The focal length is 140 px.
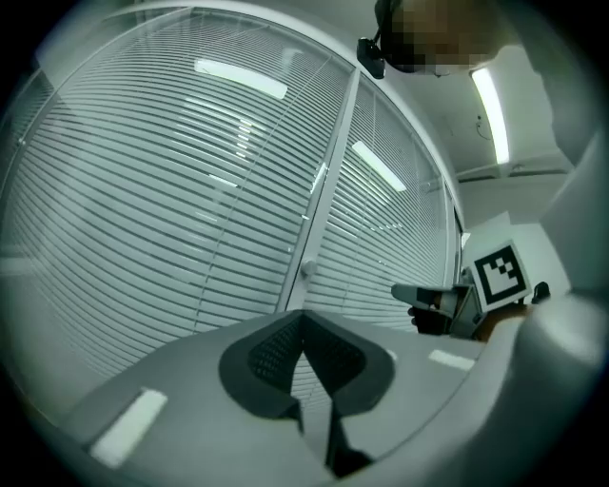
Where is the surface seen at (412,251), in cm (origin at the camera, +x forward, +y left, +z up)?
(55.9, -48.4, -4.1)

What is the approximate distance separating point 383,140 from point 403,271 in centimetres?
57.6

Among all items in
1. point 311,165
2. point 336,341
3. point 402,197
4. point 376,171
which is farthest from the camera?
point 402,197

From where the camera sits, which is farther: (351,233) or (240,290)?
(351,233)

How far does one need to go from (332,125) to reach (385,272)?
51.9cm

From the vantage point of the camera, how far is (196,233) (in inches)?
8.89

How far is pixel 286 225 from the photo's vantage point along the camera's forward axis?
1.006 ft

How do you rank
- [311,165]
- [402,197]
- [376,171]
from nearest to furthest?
[311,165]
[376,171]
[402,197]

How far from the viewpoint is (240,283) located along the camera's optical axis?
0.848 feet

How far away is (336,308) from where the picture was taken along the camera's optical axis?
14.10 inches

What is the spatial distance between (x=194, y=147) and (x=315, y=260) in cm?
34.9

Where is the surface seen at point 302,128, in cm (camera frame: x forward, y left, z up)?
(32.9, 0.8, 30.8)

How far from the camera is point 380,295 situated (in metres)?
0.442

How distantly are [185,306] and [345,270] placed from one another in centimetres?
37.5

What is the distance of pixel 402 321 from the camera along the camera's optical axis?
0.523m

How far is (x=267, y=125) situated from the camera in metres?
0.287

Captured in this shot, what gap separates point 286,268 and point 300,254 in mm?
42

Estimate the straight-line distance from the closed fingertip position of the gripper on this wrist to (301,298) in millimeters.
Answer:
181

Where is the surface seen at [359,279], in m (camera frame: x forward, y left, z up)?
(0.397, -0.158, -0.107)

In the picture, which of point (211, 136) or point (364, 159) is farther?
point (364, 159)

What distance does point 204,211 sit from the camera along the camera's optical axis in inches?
9.15

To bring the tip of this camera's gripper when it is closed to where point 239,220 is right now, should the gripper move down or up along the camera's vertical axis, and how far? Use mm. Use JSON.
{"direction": "up", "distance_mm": 97}

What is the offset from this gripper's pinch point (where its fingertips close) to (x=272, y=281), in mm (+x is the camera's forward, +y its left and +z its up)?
(178, 75, -27)

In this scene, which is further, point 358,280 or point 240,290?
point 358,280

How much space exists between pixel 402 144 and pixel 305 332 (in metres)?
0.958

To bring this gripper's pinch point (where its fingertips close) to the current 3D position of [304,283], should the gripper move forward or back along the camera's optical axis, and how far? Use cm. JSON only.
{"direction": "forward", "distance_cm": 17.6}

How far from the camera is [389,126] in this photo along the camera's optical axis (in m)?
0.563
